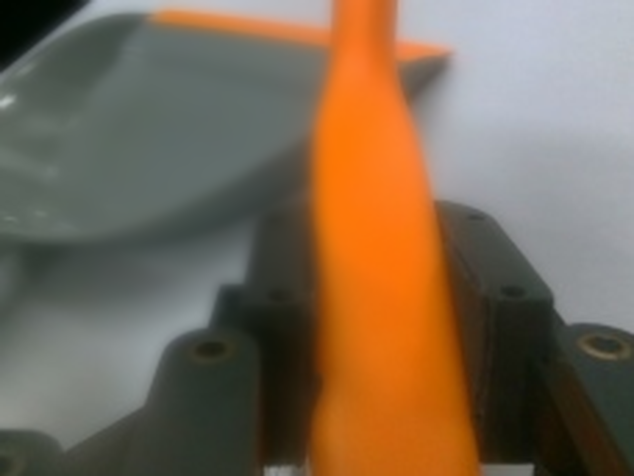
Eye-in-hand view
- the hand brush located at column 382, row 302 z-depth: 8.4 centimeters
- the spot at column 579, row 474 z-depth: 6.6 centimeters
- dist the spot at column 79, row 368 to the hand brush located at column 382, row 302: 13.6 centimeters
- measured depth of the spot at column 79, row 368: 18.7 centimeters
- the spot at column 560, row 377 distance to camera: 6.8 centimeters
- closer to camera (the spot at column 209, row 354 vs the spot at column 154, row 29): the spot at column 209, row 354
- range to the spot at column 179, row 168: 23.2 centimeters
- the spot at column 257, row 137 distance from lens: 22.6 centimeters
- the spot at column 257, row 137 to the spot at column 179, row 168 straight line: 3.3 centimeters
